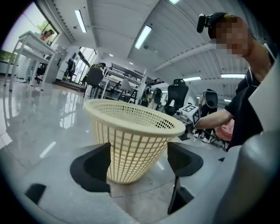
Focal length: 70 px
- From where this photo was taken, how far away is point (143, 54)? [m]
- 2.79 m
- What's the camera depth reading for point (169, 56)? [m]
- 2.36 m
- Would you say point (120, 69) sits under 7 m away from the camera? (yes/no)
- Yes
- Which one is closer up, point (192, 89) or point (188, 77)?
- Point (188, 77)
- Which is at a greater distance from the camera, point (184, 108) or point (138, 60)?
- Point (138, 60)
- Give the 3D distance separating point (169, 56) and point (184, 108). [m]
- 3.44 m
